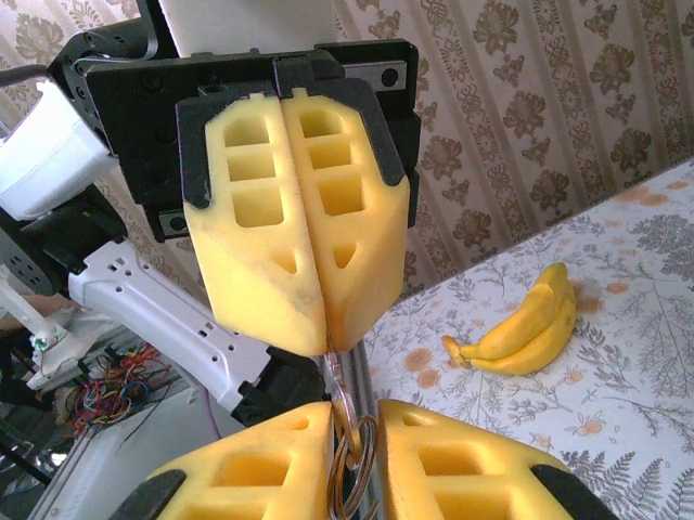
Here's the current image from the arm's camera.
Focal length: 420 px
Q1. Which has the lower depth value, point (282, 498) or point (561, 386)?
[A] point (561, 386) [B] point (282, 498)
A1. [B] point (282, 498)

Q2. Give me the depth of point (632, 362).
[A] 39.9 cm [B] 100.2 cm [C] 63.3 cm
A2. [A] 39.9 cm

Q3. Please give distance of point (561, 386) from point (590, 333).
[A] 11.7 cm [B] 18.1 cm [C] 7.6 cm
A3. [C] 7.6 cm

Q4. What depth does the camera see point (252, 407) at?
[A] 38.5 cm [B] 26.5 cm
A4. [A] 38.5 cm

Q5. Need depth of point (548, 308) from the camera.
[A] 43.8 cm [B] 79.1 cm
A5. [A] 43.8 cm

Q6. depth check: point (92, 294) vs point (590, 333), which is farther
[A] point (590, 333) [B] point (92, 294)
A6. [A] point (590, 333)

